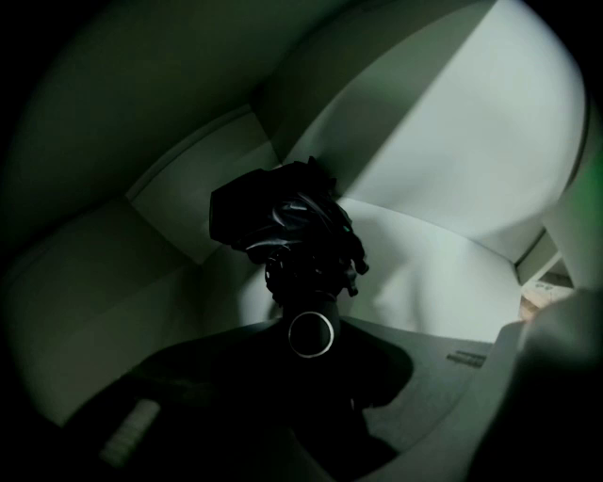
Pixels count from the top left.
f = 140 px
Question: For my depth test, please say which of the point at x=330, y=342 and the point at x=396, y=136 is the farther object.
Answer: Looks like the point at x=396, y=136.

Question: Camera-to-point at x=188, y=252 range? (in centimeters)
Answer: The camera is 23.3 cm from the point at x=188, y=252.

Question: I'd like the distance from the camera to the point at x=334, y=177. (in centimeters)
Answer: 20.4 cm or so.

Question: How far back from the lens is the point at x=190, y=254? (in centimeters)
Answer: About 23.6 cm from the camera.

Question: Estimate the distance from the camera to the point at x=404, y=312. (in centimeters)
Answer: Its depth is about 10.3 cm.

